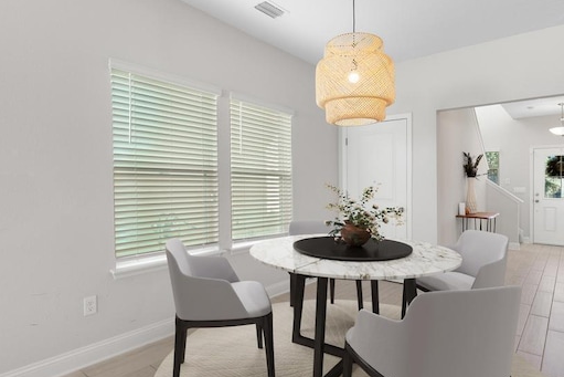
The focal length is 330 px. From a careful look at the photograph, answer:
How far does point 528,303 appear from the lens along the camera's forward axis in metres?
3.32

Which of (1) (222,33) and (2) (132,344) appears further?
(1) (222,33)

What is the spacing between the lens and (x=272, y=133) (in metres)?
3.69

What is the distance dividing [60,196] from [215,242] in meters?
1.32

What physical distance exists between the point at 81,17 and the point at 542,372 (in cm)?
383

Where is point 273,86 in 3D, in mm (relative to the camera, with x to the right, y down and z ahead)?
(-91, -1142, 3689)

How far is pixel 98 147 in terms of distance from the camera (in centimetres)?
236

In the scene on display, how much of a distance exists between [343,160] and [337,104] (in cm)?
249

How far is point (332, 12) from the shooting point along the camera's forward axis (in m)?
2.87

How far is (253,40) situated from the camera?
3.44 m

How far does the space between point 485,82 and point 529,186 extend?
4563 mm

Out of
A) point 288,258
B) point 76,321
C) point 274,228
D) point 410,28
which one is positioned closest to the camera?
point 288,258

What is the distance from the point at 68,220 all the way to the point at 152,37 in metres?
1.50

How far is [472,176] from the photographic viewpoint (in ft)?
17.3

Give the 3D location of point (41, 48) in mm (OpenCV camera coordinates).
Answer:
(-1491, -876, 2116)

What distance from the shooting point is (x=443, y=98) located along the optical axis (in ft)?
12.3

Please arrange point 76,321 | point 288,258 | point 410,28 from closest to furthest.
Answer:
point 288,258 → point 76,321 → point 410,28

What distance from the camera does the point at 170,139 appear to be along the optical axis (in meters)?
2.79

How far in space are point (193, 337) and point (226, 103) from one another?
204 cm

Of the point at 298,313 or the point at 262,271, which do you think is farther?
the point at 262,271

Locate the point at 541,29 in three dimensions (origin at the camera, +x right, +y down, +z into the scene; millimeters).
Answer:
(2536, -1552, 3051)

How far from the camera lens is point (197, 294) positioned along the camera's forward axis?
180 centimetres

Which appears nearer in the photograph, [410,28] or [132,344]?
[132,344]
